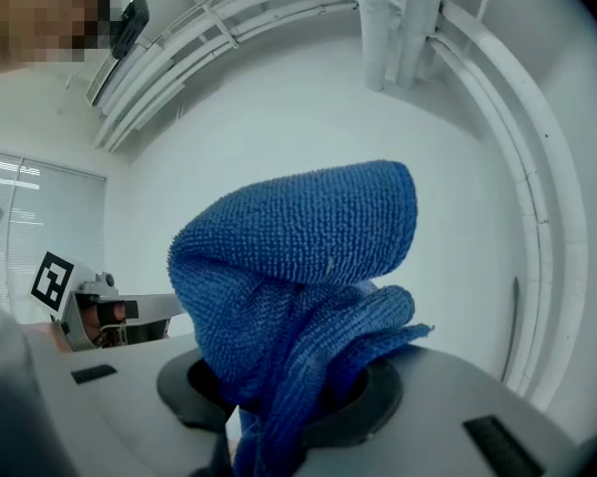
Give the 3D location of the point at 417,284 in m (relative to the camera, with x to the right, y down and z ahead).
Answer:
(0.560, 0.214, 0.699)

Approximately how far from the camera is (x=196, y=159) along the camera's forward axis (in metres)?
1.07

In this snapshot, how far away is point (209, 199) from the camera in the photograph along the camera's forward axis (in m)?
1.01

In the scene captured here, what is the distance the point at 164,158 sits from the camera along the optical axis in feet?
3.96

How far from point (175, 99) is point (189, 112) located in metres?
0.53

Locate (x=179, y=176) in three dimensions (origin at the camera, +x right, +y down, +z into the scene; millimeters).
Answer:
(-968, -509, 1120)

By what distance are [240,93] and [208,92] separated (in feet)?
1.50

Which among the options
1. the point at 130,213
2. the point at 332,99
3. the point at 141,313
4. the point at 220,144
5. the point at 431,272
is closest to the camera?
the point at 141,313

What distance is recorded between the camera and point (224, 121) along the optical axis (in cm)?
102.8

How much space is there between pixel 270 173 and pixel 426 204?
0.83m

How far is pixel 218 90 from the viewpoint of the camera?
1083mm

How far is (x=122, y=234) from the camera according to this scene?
4.504 ft

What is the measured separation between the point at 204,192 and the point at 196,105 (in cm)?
97.8

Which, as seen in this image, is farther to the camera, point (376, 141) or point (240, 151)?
point (240, 151)

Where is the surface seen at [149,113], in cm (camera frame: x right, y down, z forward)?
(-146.4, -127.2, 104.5)

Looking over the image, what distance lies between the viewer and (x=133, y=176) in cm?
139.5

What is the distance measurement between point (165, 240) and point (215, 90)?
1416 mm

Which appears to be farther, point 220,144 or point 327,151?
point 220,144

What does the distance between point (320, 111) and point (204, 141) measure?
0.89 metres

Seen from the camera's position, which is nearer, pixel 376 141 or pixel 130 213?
pixel 376 141

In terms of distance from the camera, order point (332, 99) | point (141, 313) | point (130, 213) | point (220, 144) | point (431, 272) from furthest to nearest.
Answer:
1. point (130, 213)
2. point (220, 144)
3. point (332, 99)
4. point (431, 272)
5. point (141, 313)

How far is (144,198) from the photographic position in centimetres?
126.6

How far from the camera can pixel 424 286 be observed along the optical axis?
690 mm
